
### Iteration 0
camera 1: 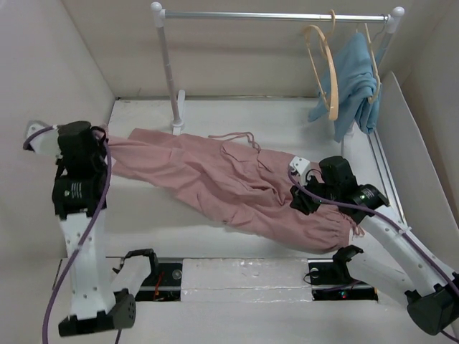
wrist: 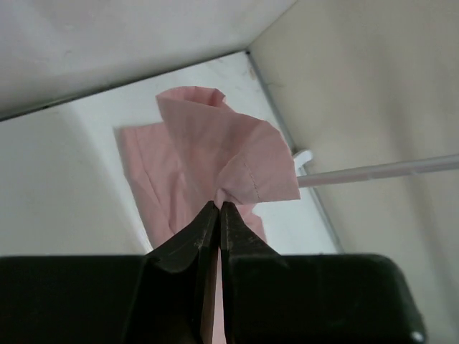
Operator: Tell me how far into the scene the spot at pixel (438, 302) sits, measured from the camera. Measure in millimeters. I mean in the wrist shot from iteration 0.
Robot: 687
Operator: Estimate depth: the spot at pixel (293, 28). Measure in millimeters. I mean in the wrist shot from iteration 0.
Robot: 607

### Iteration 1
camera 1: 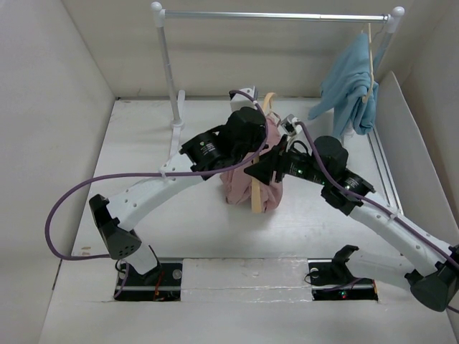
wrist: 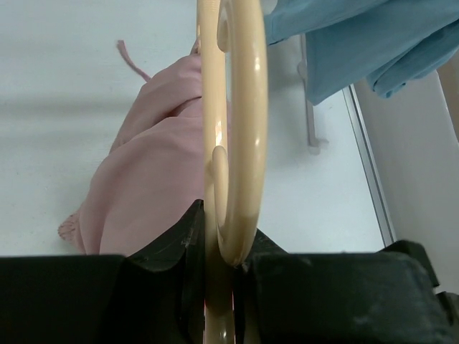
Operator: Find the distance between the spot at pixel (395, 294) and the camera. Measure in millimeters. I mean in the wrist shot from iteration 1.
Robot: 31
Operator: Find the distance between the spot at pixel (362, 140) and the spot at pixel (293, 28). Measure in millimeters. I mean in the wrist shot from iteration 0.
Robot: 289
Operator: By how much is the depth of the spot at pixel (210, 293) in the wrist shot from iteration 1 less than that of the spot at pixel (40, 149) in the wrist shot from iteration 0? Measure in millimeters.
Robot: 295
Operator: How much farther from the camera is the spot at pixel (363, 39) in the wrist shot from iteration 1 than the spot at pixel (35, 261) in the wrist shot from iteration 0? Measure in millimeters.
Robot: 348
